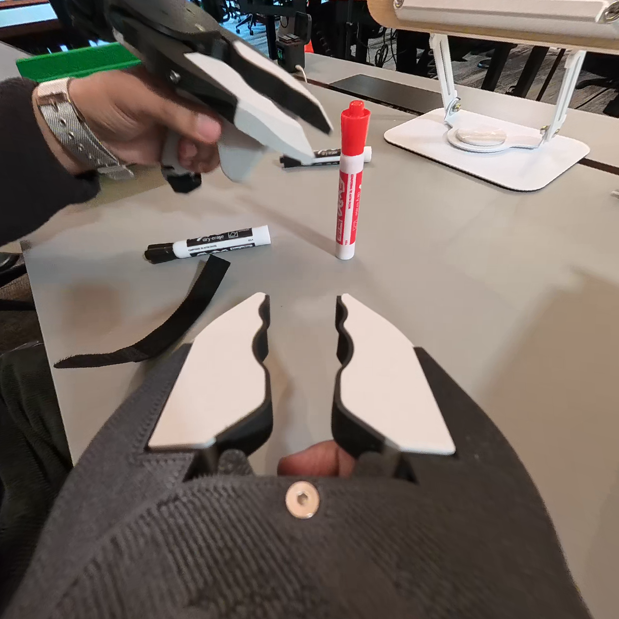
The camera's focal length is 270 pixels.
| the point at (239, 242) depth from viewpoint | 27 centimetres. |
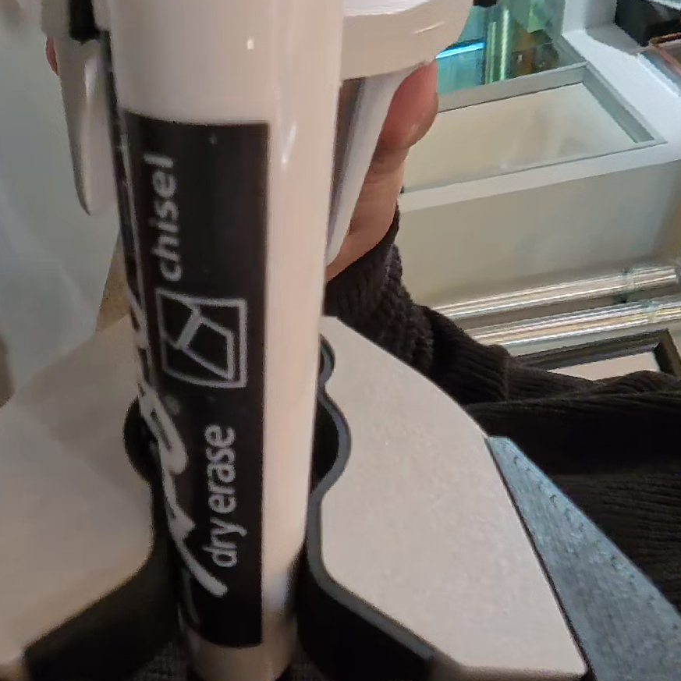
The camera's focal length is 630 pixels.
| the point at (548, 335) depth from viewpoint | 321 centimetres. |
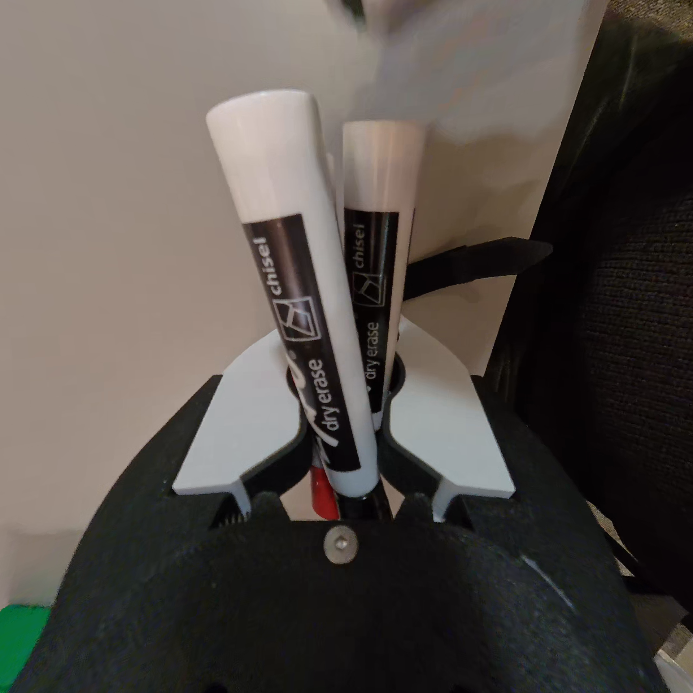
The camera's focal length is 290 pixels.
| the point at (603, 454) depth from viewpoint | 22 centimetres. |
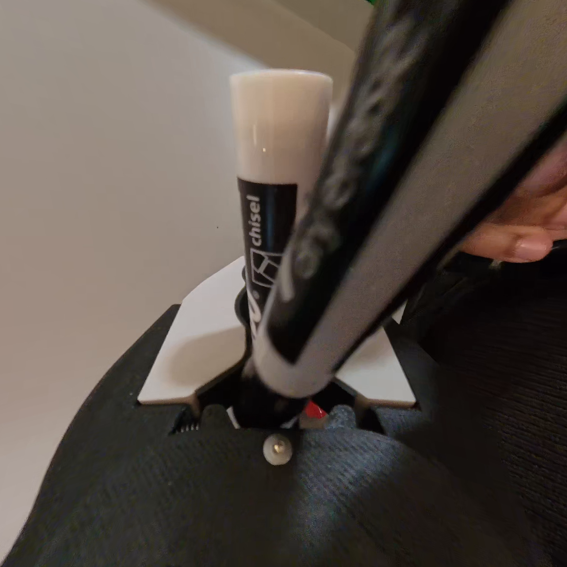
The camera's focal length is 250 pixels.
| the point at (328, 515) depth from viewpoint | 4 centimetres. |
